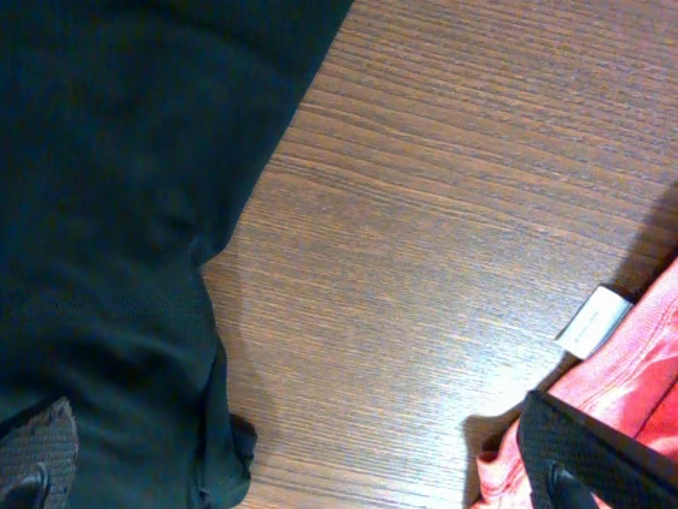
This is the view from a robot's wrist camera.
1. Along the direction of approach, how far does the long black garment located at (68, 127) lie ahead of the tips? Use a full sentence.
Looking down the gripper's axis, the fingertips are behind the long black garment located at (68, 127) by 12.7 cm.
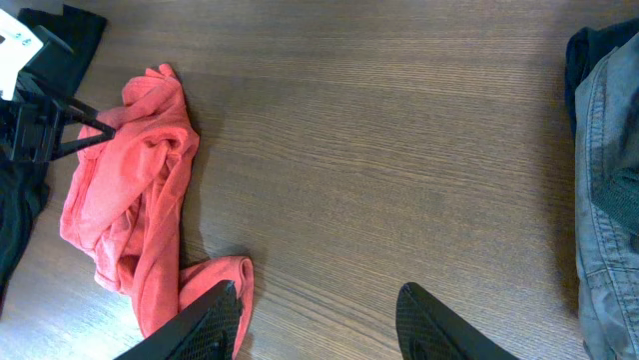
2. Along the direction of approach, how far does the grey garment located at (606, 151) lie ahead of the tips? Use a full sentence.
Looking down the gripper's axis, the fingertips are behind the grey garment located at (606, 151) by 15.0 cm.
